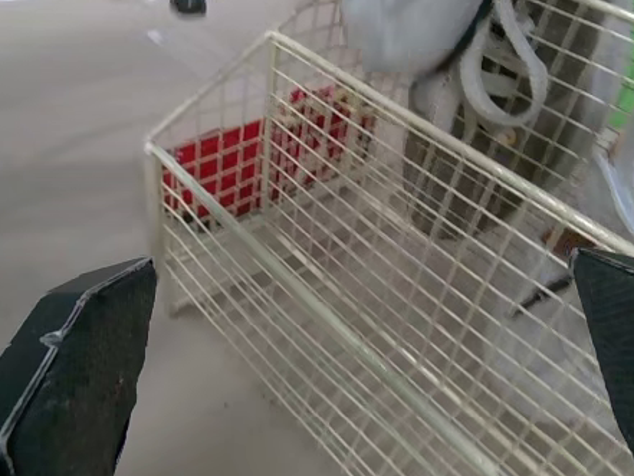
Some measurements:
**Question:** How far does the camera sit from the spot at x=252, y=399? In cm, please.
**Answer:** 26.7 cm

**Question:** Is the spot at x=496, y=176 farther from the camera than the spot at x=263, y=397, or is it the other way around?
**Answer:** The spot at x=263, y=397

**Question:** How far is the spot at x=230, y=332 from where the picture was taken? In cm, please.
**Answer:** 29.2 cm

**Question:** distance from the spot at x=496, y=176 to the spot at x=394, y=281? In cm, please.
**Answer:** 16.4 cm

